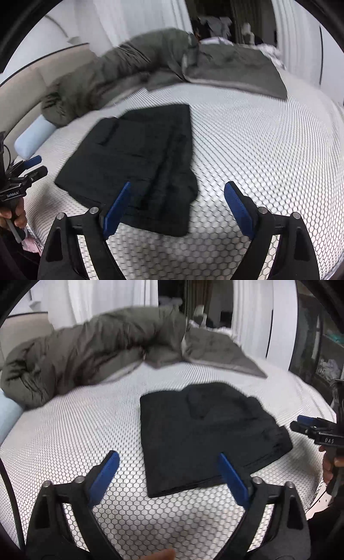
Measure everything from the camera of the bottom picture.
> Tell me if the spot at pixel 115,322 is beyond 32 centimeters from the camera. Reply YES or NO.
YES
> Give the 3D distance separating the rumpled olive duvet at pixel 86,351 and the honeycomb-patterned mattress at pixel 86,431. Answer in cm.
roughly 36.6 centimeters
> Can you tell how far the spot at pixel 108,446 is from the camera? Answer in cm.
roughly 26.2 centimeters
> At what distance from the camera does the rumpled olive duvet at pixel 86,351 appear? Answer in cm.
roughly 41.5 centimeters
